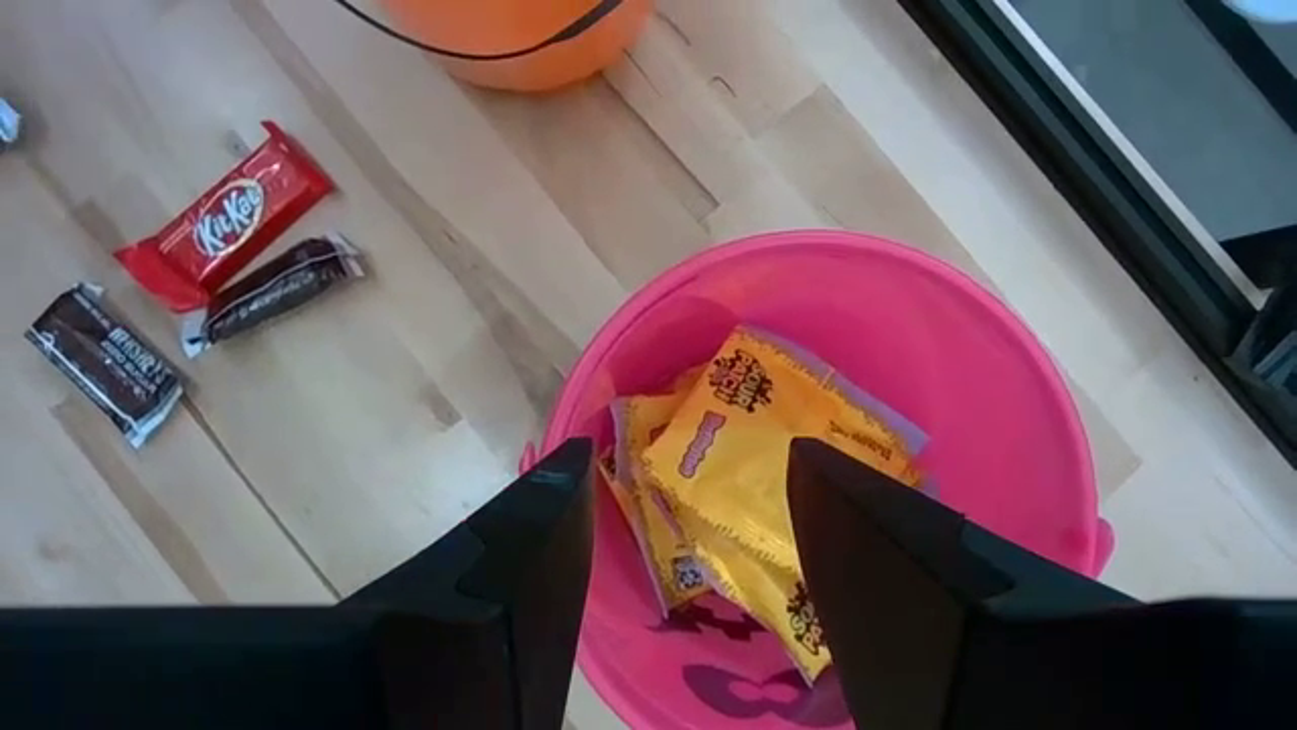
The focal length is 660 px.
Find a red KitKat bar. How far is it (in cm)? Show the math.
Position in the image: (187, 260)
Edges: (149, 288), (302, 150)
Apparent size = √((302 - 149)² + (288 - 150)²) = 206 px
Actual size ≈ 8.5 cm
Depth = focal length × actual size / apparent size = 660 × 8.5 / 206 = 27.2 cm
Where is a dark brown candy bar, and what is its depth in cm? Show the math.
Position in the image: (88, 343)
Edges: (53, 302), (165, 417)
Apparent size = √((165 - 53)² + (417 - 302)²) = 161 px
Actual size ≈ 6.5 cm
Depth = focal length × actual size / apparent size = 660 × 6.5 / 161 = 26.6 cm
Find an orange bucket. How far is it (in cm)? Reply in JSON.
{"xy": [511, 43], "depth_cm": 20.5}
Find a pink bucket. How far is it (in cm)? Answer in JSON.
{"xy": [848, 293], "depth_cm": 19.7}
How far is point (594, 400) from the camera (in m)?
0.193
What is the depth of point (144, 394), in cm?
26.9
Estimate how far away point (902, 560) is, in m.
0.071
